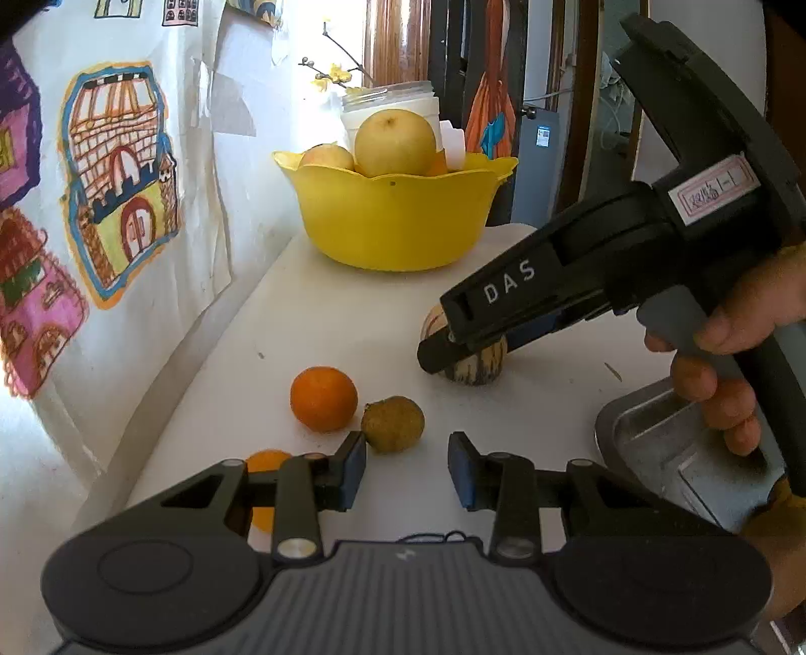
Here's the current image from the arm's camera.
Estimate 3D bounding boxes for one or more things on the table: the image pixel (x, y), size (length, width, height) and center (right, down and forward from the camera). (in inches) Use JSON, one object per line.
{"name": "brown round fruit", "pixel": [395, 423], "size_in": [1.0, 0.6, 1.0], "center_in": [-0.2, 1.8, 6.3]}
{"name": "orange fruit", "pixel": [323, 399], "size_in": [1.2, 0.9, 1.0], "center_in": [-1.5, 1.5, 6.8]}

